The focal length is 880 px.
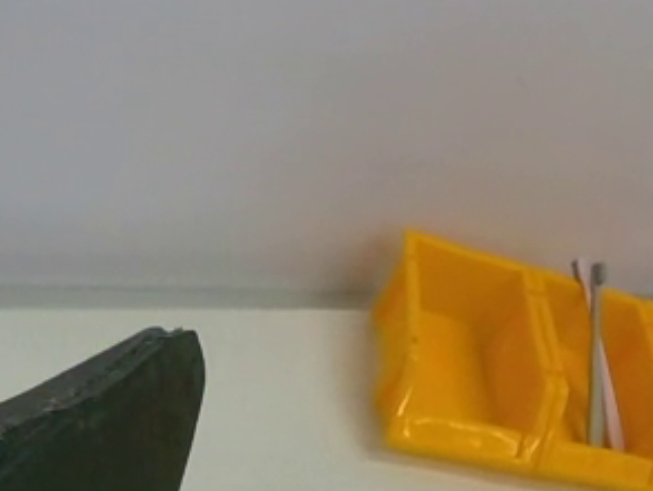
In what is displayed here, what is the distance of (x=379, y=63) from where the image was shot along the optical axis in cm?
61.5

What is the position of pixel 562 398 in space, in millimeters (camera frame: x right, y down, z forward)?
(180, 117, 650)

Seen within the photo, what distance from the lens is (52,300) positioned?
0.664 meters

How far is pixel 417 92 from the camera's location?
2.113ft

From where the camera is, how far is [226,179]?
65.2 centimetres

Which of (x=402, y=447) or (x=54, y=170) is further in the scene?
(x=402, y=447)

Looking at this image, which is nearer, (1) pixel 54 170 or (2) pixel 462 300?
(1) pixel 54 170

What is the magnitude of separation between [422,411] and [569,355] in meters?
0.196

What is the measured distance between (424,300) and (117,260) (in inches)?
10.04

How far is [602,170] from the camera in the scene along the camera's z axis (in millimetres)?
775

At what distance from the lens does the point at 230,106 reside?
0.605 meters

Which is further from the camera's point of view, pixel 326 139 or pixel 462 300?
pixel 462 300

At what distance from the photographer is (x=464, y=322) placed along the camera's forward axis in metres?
0.770

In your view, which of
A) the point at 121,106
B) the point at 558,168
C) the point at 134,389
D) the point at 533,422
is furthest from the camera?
the point at 558,168

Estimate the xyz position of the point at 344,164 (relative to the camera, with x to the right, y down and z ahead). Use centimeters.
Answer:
(1.5, -6.2, 67.5)

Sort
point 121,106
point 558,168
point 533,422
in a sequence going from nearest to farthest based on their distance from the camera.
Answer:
point 121,106, point 533,422, point 558,168

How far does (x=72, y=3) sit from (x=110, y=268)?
22.5 centimetres

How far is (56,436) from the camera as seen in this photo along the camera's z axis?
103 millimetres

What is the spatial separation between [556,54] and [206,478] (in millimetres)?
400

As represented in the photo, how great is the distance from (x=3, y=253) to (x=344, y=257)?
0.865 ft

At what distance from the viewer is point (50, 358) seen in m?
0.617

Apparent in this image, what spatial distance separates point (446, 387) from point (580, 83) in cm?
27.0

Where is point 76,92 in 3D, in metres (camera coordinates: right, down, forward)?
(-0.153, -0.095, 0.566)
